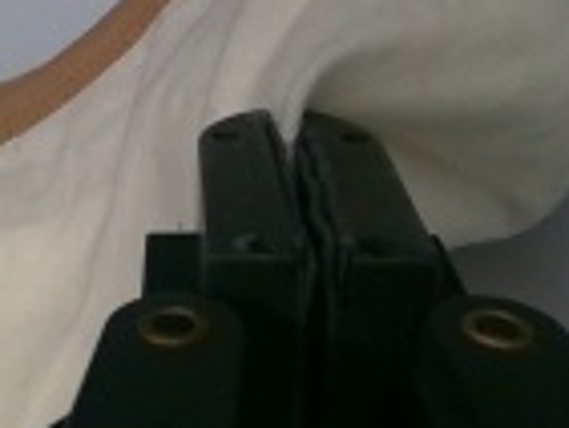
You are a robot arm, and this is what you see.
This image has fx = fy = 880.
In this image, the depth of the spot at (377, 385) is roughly 81 mm.
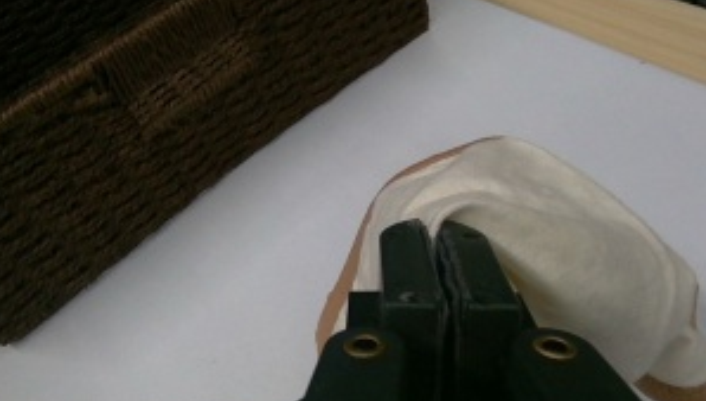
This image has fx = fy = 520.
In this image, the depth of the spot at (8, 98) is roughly 489 mm.
